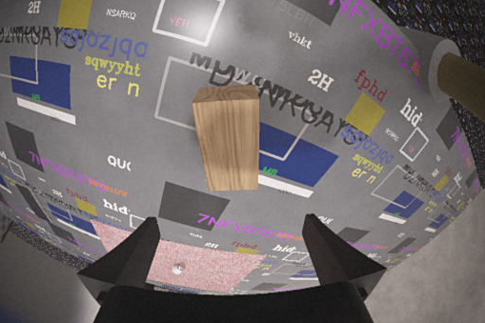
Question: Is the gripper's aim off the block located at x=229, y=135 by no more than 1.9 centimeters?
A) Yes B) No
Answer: B

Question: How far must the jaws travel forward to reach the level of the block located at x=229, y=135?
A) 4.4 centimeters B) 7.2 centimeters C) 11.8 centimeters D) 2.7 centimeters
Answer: B

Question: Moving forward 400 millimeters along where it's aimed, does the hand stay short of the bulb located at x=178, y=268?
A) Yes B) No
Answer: B

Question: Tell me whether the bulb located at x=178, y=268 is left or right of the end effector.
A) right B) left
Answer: B

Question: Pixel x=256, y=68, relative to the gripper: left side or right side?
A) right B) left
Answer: A

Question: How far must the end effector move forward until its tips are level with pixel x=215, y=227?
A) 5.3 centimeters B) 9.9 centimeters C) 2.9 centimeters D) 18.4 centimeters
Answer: D

